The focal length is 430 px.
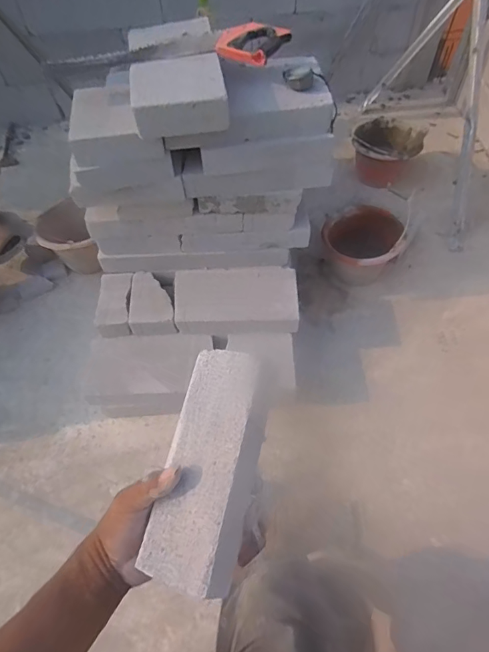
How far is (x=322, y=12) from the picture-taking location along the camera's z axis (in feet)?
6.620

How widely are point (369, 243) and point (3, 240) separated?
129.3 centimetres

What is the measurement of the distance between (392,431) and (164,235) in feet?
3.070

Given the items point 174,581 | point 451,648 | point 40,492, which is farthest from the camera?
point 40,492

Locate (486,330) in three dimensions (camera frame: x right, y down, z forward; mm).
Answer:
(873, 16, 1555)

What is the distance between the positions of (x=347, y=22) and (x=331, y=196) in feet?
3.011

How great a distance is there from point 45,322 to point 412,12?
2.203 m

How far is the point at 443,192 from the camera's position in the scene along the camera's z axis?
1.893 m

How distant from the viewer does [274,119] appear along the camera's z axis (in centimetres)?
99.8

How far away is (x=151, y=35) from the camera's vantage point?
103.9 centimetres

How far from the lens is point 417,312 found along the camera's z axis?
159.3 cm

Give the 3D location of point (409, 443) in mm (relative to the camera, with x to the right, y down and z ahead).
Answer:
(515, 369, 1348)

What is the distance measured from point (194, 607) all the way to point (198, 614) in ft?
0.060

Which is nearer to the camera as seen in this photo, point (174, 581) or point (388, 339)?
point (174, 581)

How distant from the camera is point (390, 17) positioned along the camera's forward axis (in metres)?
2.082

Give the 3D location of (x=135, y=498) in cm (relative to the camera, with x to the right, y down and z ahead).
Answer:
(-9.2, 14.6, 36.7)

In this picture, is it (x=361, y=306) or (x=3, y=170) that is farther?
(x=3, y=170)

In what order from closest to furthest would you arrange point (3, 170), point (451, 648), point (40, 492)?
1. point (451, 648)
2. point (40, 492)
3. point (3, 170)

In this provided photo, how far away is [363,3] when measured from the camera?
2.009 metres

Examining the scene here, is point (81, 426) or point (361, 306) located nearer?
point (81, 426)

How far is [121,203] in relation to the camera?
1188 millimetres

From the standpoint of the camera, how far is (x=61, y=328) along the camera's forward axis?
155.0 centimetres

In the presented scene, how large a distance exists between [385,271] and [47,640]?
1.583 m
